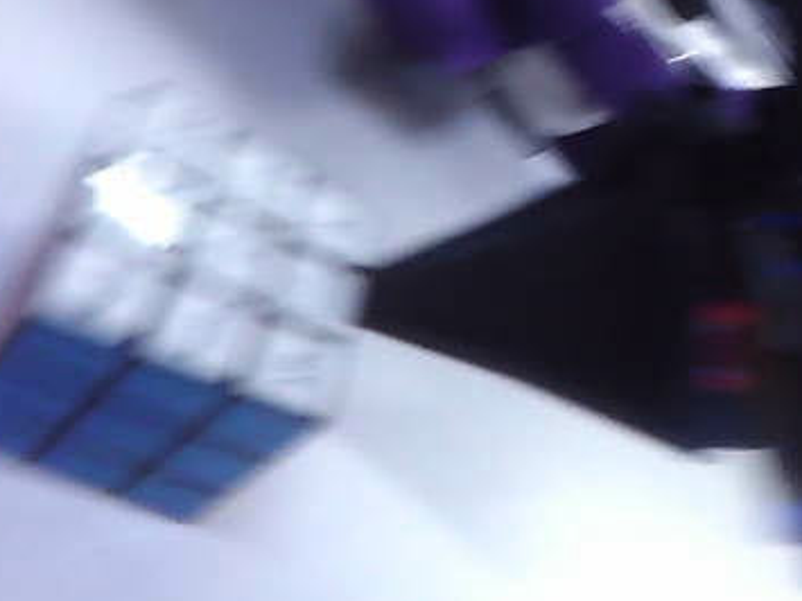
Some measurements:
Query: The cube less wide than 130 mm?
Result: yes
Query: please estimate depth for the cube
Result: approx. 181 mm
